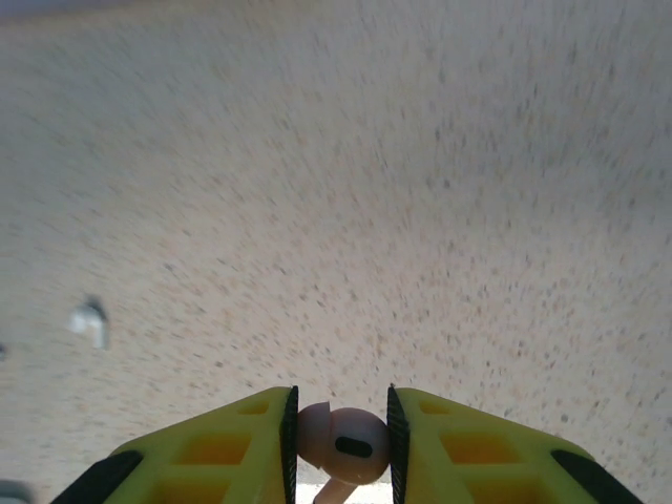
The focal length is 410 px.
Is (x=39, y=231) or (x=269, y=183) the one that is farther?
(x=39, y=231)

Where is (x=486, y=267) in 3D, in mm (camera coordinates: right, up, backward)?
(85, -6, -235)

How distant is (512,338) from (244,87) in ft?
0.768

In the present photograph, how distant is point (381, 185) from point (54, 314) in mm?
251

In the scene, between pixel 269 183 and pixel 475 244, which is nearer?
pixel 475 244

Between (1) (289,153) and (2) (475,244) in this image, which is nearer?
(2) (475,244)

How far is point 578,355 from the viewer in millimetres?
221

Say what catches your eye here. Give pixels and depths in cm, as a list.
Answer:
- speckled desk (420,210): 24.6 cm

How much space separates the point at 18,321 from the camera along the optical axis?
0.985 ft

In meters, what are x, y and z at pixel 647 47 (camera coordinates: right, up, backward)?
(0.174, 0.117, -0.228)

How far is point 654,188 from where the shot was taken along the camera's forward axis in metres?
0.221

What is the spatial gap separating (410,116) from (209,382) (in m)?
0.211

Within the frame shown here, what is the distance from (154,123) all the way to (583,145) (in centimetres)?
27.8

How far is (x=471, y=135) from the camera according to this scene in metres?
0.244

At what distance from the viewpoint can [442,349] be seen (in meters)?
0.236

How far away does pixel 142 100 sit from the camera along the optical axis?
29.6 cm

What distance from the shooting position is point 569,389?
220mm

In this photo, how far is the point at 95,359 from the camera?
28.3cm
